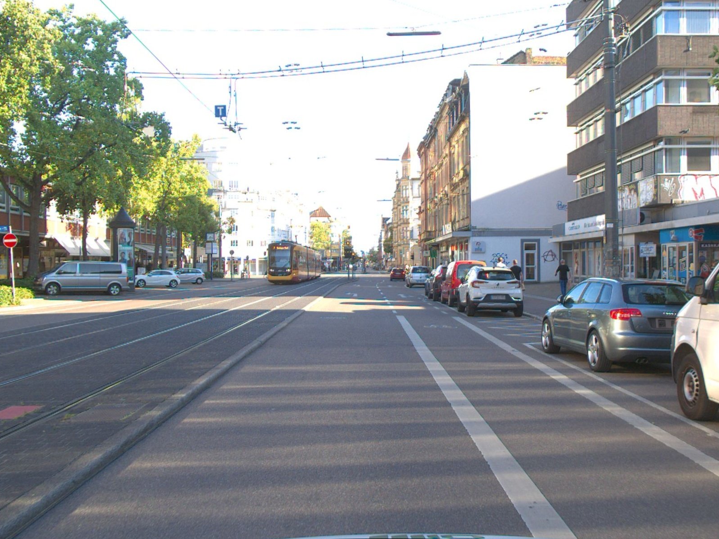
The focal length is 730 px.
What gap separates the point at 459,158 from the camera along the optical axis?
6039 cm

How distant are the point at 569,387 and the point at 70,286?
38761mm

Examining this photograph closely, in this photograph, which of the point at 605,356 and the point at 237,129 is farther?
the point at 237,129

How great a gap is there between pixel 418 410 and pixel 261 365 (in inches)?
154

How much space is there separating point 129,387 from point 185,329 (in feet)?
29.0

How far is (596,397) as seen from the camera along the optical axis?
28.7 feet

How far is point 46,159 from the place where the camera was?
4364 centimetres

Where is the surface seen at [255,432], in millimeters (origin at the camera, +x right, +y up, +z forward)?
(-956, -1432, 6726)

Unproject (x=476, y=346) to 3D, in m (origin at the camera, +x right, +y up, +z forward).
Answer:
(2.40, -1.50, 14.76)

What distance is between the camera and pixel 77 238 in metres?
65.5

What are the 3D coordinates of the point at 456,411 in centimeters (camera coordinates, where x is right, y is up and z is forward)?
(104, -146, 780)

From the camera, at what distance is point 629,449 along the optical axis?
6.13 m

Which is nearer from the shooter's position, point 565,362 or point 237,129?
point 565,362

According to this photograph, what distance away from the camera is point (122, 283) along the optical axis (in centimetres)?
4446

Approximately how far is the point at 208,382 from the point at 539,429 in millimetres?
4405

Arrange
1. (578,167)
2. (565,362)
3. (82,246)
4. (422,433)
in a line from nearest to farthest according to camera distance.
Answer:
(422,433), (565,362), (578,167), (82,246)

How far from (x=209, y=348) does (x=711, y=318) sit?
8.72m

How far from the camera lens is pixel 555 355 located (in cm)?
1334

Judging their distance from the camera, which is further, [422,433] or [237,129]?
[237,129]

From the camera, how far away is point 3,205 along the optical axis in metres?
51.6

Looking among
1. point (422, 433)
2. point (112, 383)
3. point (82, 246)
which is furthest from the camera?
point (82, 246)

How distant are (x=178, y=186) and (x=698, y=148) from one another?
186ft

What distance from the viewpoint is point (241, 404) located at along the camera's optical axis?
821 cm
